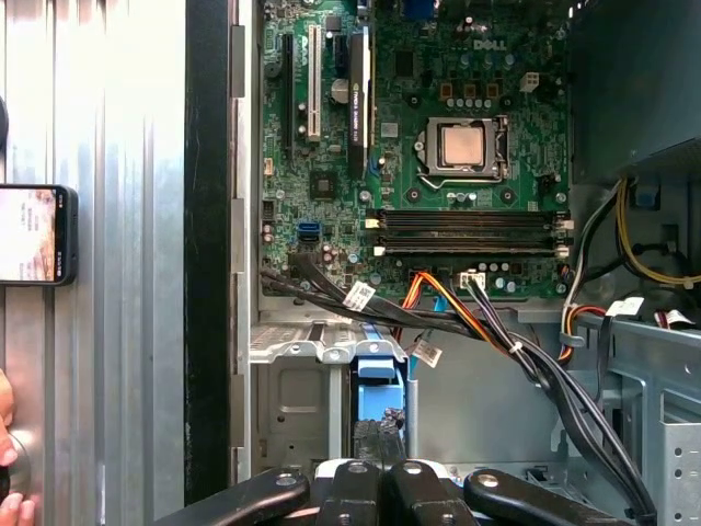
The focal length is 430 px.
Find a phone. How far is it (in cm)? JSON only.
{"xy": [37, 213], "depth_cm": 33.4}
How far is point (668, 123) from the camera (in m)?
0.25
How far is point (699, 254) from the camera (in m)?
0.35
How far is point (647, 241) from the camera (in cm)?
35.7
